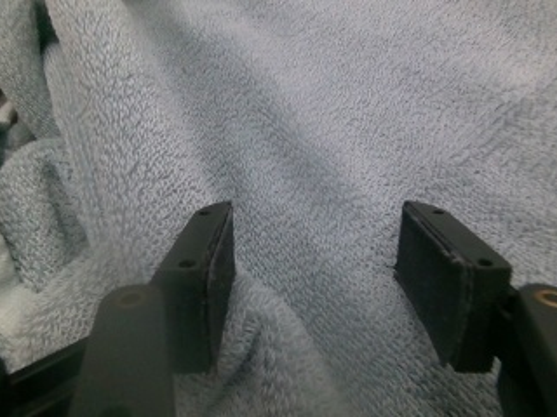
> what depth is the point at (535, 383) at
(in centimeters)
5.8
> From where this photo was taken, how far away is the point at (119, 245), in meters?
0.099
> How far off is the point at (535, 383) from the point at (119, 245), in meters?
0.093
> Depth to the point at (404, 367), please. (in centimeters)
8.9
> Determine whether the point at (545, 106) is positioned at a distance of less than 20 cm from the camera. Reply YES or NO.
YES.
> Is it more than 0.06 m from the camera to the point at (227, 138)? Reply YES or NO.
YES.
